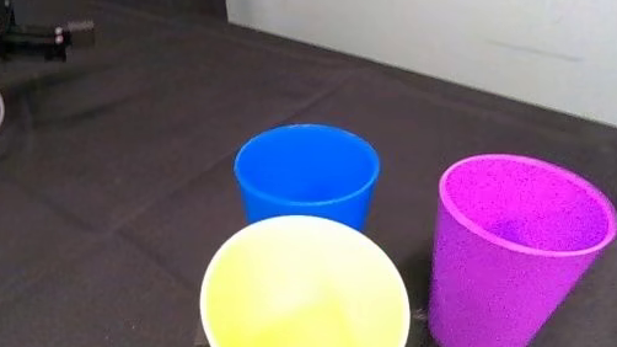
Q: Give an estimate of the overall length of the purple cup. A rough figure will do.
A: 4 inches
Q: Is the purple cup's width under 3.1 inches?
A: yes
